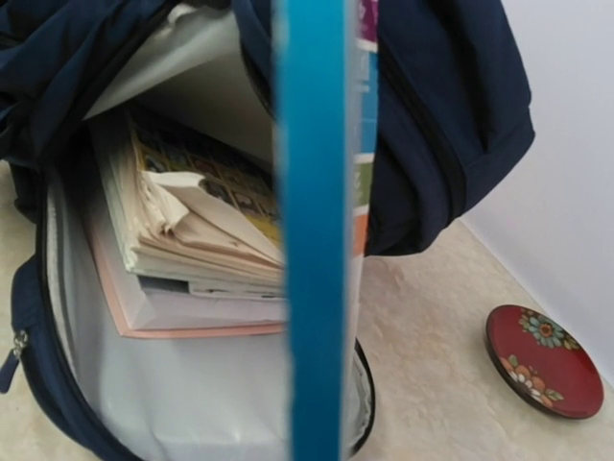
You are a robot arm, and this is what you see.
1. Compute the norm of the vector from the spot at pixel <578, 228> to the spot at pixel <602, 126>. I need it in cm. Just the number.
13.6
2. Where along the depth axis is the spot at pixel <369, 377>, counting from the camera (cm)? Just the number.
40.9
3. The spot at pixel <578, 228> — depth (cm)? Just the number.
59.6
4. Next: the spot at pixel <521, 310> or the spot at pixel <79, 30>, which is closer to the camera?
spot at pixel <79, 30>
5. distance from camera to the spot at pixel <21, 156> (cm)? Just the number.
28.8
